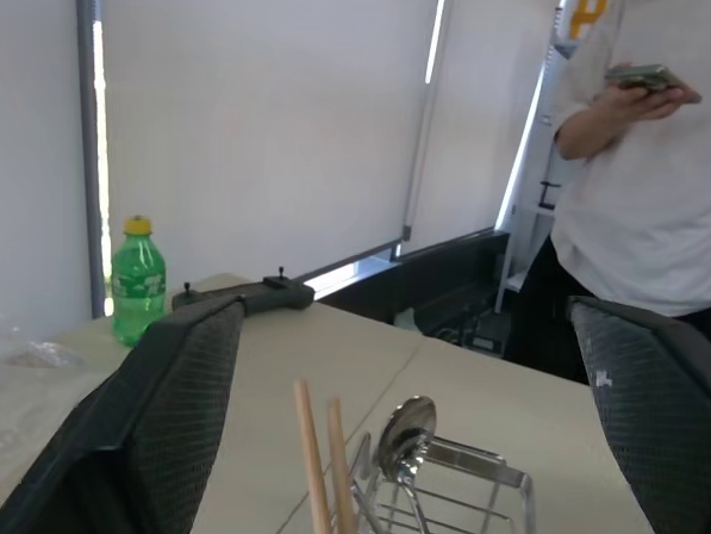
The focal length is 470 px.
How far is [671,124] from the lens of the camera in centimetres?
83.0

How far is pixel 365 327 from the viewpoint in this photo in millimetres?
766

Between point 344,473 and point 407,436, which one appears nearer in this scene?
point 344,473

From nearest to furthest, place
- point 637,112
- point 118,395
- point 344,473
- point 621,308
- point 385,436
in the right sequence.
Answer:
point 118,395
point 621,308
point 344,473
point 385,436
point 637,112

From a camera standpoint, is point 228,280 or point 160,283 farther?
point 228,280

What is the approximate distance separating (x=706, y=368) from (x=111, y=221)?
1074 millimetres

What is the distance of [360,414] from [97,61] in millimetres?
753

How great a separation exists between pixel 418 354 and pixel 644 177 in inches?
21.80

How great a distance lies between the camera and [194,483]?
0.075 m

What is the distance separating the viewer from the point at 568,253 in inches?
37.06

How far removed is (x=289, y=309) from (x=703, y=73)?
823 millimetres

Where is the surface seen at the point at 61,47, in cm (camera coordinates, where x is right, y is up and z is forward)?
(-46.8, 35.1, 76.0)

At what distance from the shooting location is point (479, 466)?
10.32 inches

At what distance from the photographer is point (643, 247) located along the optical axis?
0.861 meters

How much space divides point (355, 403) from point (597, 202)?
654 millimetres

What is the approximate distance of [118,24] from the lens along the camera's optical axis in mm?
845

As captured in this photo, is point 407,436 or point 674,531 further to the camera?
point 407,436

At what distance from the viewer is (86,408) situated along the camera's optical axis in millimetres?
62

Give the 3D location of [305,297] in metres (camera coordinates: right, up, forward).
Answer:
(-0.082, -0.051, 0.784)

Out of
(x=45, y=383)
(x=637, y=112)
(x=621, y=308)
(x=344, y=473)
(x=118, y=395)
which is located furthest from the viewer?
(x=637, y=112)

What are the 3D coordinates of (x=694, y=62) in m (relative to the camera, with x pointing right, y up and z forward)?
(0.597, 0.360, 0.817)

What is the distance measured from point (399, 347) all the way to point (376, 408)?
175mm

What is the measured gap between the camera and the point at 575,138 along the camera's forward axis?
89.7cm
